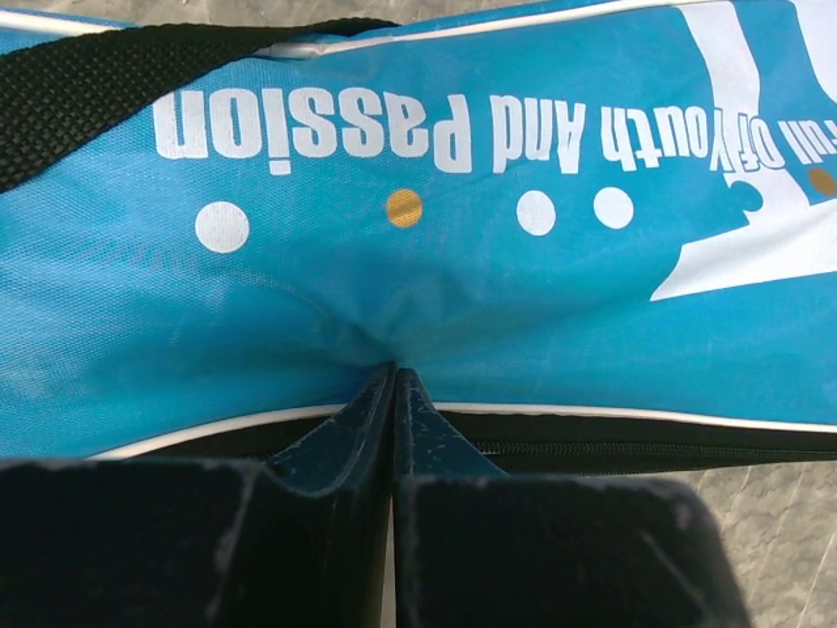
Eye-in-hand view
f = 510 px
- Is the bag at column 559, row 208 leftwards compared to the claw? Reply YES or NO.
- NO
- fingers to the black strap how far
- 0.105 m
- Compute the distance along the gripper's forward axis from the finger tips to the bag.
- 0.032 m
